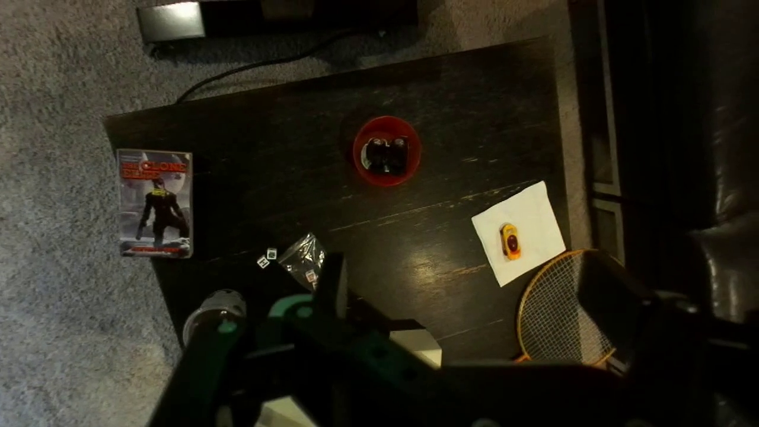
would the red bowl @ <386, 178> be more than 0.05 m across yes
What is the depth value of the dark table @ <267, 137> in m? about 0.751 m
